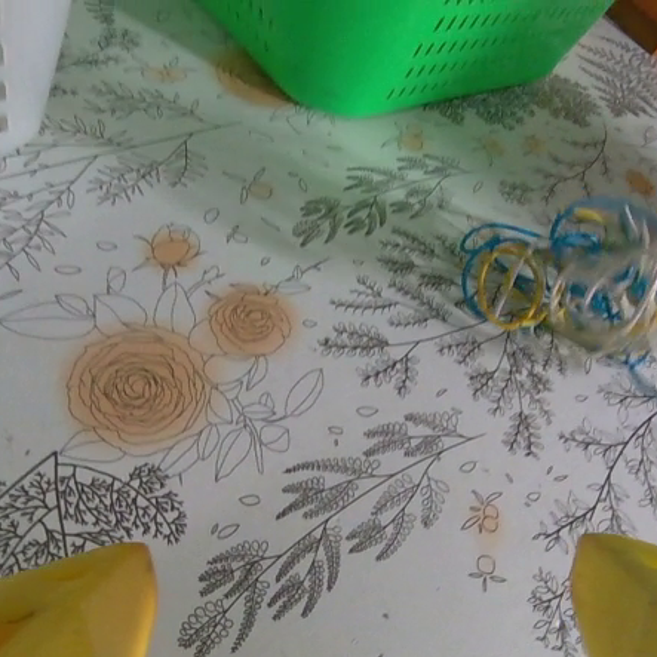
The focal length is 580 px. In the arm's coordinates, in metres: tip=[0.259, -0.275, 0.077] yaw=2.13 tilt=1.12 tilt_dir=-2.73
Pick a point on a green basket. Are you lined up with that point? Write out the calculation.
Green basket: at (392, 52)
Where the gripper would land if it went straight down: (288, 643)
Gap right in the picture ≈ 0.019 m
Gap up in the picture ≈ 0.208 m
Picture right, in the arm's axes = (cos(yaw), sin(yaw)) = (cos(2.13), sin(2.13)) = (-0.531, 0.848)
Picture up, in the arm's axes = (-sin(yaw), cos(yaw)) = (-0.848, -0.531)
Move = gap right × picture right + gap up × picture up = 0.019 × (-0.531, 0.848) + 0.208 × (-0.848, -0.531) = (-0.186, -0.094) m
Goal = tip + move = (0.259, -0.275) + (-0.186, -0.094) = (0.073, -0.369) m
Length of the move = √((-0.186)² + (-0.094)²) = 0.208 m
Lined up (within 0.02 m)? 0.208 ≥ 0.02, so no
